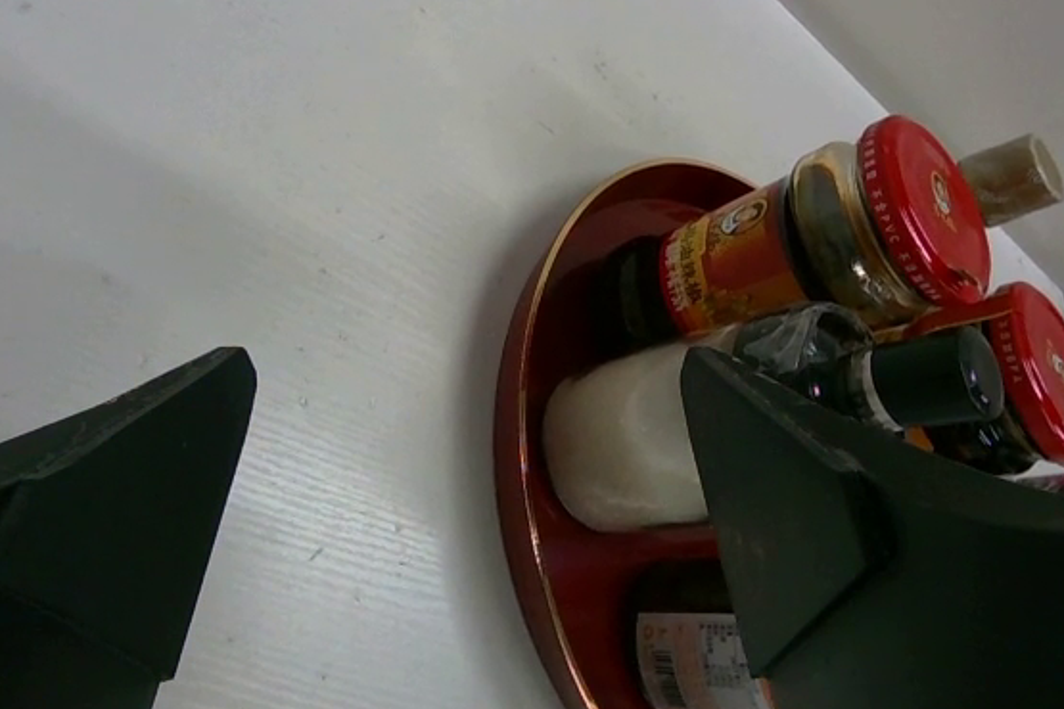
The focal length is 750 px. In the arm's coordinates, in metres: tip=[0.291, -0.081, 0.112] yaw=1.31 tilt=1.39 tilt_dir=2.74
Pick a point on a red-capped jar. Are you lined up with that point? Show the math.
Red-capped jar: pixel (871, 230)
Where the gripper would land if it went straight down: (263, 456)
Error right in the picture ~ 0.128 m
Error up in the picture ~ 0.061 m
Picture right, in the arm's axes = (cos(yaw), sin(yaw)) = (cos(1.31), sin(1.31)) = (0.258, 0.966)
Picture up, in the arm's axes = (-sin(yaw), cos(yaw)) = (-0.966, 0.258)
Move = error right * picture right + error up * picture up = 0.128 * (0.258, 0.966) + 0.061 * (-0.966, 0.258) = (-0.026, 0.139) m
Target = tip + move = (0.291, -0.081) + (-0.026, 0.139) = (0.265, 0.058) m
Length of the move = sqrt((-0.026)**2 + 0.139**2) = 0.141 m
Lined up (within 0.02 m)? 0.141 >= 0.02, so no
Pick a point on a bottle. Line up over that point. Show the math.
Bottle: pixel (620, 457)
Where the gripper would land if it went straight down: (263, 456)
Error right in the picture ~ 0.107 m
Error up in the picture ~ 0.007 m
Picture right, in the arm's axes = (cos(yaw), sin(yaw)) = (cos(1.31), sin(1.31)) = (0.258, 0.966)
Picture up, in the arm's axes = (-sin(yaw), cos(yaw)) = (-0.966, 0.258)
Move = error right * picture right + error up * picture up = 0.107 * (0.258, 0.966) + 0.007 * (-0.966, 0.258) = (0.021, 0.105) m
Target = tip + move = (0.291, -0.081) + (0.021, 0.105) = (0.312, 0.024) m
Length of the move = sqrt(0.021**2 + 0.105**2) = 0.107 m
Already lined up (within 0.02 m)? 0.107 >= 0.02, so no
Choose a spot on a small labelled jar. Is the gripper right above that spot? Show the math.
Small labelled jar: pixel (687, 658)
Where the gripper would land if it went straight down: (263, 456)
Error right in the picture ~ 0.143 m
Error up in the picture ~ -0.054 m
Picture right, in the arm's axes = (cos(yaw), sin(yaw)) = (cos(1.31), sin(1.31)) = (0.258, 0.966)
Picture up, in the arm's axes = (-sin(yaw), cos(yaw)) = (-0.966, 0.258)
Move = error right * picture right + error up * picture up = 0.143 * (0.258, 0.966) + (-0.054) * (-0.966, 0.258) = (0.089, 0.124) m
Target = tip + move = (0.291, -0.081) + (0.089, 0.124) = (0.380, 0.043) m
Length of the move = sqrt(0.089**2 + 0.124**2) = 0.153 m
Lined up (within 0.02 m)? 0.153 >= 0.02, so no
